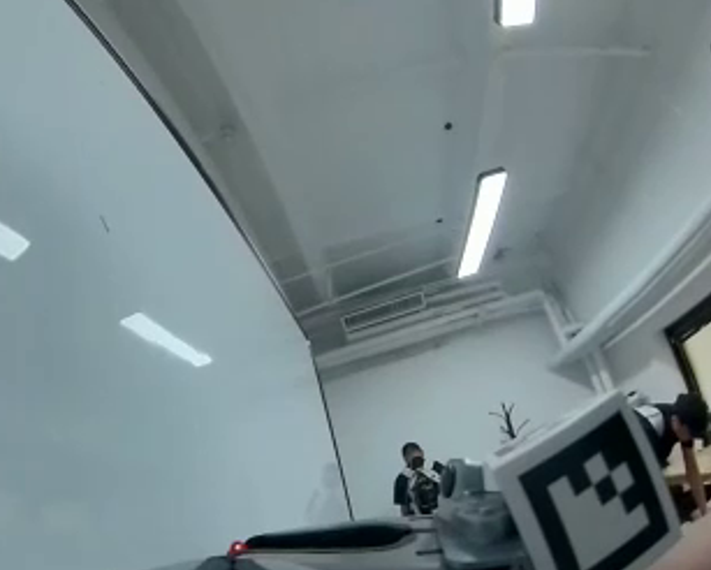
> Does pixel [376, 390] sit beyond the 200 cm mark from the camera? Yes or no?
Yes.
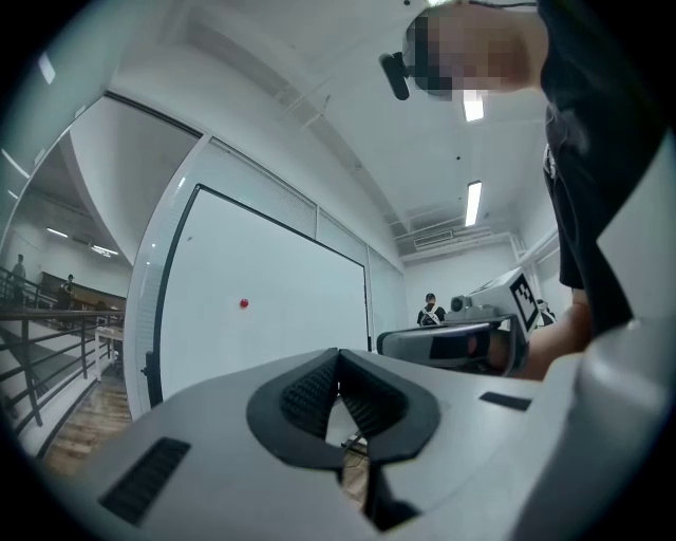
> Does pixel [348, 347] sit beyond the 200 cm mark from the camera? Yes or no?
No.
